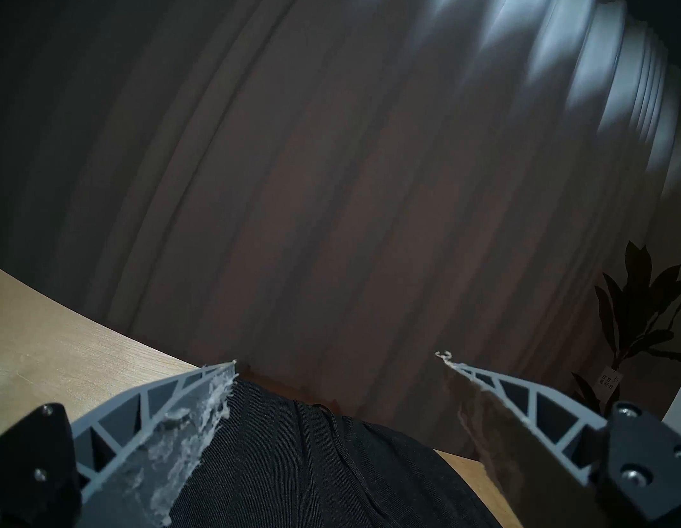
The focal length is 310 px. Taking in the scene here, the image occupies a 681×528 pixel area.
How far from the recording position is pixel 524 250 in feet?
3.739

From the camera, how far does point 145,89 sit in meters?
0.873

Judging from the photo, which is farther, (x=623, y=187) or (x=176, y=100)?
(x=623, y=187)

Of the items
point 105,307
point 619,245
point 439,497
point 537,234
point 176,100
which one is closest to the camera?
point 439,497

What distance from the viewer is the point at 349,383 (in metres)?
1.152

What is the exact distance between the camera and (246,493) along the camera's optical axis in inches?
9.88

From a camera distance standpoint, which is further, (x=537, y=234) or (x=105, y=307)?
(x=537, y=234)

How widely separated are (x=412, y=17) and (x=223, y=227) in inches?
38.29

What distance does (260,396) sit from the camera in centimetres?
39.5

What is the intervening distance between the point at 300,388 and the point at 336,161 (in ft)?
2.702

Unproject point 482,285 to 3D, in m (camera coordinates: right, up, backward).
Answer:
(0.539, -0.077, -1.146)

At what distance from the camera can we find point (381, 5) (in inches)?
38.35

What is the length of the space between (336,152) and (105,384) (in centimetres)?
91.9

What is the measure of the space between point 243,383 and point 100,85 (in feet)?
3.466

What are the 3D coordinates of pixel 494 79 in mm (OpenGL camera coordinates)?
(568, 690, -1072)

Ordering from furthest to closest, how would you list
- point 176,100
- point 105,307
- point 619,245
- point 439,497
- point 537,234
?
point 619,245 > point 537,234 > point 105,307 > point 176,100 > point 439,497

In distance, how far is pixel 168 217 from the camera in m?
0.949

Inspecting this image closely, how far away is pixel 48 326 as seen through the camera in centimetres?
31.0

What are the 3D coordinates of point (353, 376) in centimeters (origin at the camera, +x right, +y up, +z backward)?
(5.1, -42.7, -115.0)

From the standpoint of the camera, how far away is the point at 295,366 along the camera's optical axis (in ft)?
3.665

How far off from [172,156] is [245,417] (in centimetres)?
86.9

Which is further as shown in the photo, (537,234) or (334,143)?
(537,234)

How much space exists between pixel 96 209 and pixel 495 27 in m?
1.550
